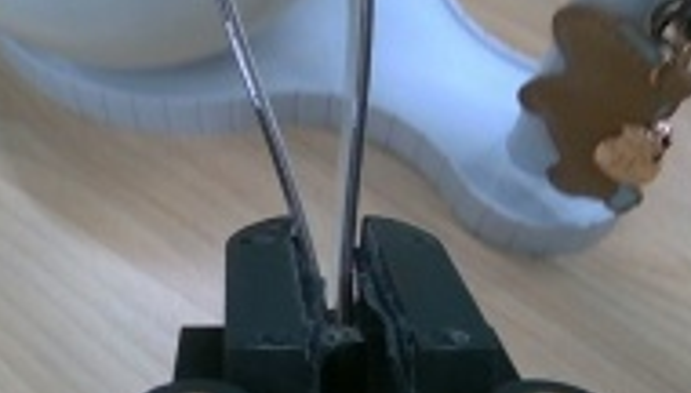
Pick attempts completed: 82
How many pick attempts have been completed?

82 pick attempts have been completed.

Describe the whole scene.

A black gripper with two thin metal rods between its jaws points over a light wood-grain surface. Beyond it is a pale, wavy-edged object with a rounded cream item on the left. A flat brown figure-like shape with a lighter tan patch is on the right, next to some shiny metal parts.

When you look at this picture and think about how far things are from the camera, which would you say is nearer, pixel x=445, y=180 or pixel x=558, y=96?

pixel x=558, y=96

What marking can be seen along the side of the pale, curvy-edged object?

Its side has a row of thin, evenly spaced vertical lines.

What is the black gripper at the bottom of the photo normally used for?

It is used for grasping and holding objects.

